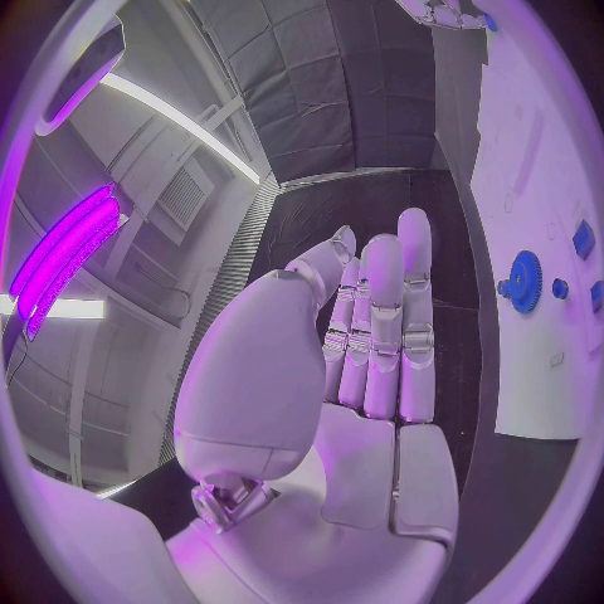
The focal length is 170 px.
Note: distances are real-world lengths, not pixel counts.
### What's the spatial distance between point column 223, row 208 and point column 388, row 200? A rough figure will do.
~1775 mm

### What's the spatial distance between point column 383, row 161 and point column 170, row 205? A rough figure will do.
~2029 mm

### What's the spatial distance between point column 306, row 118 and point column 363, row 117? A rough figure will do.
~416 mm

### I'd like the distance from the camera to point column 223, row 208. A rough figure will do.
~1798 mm

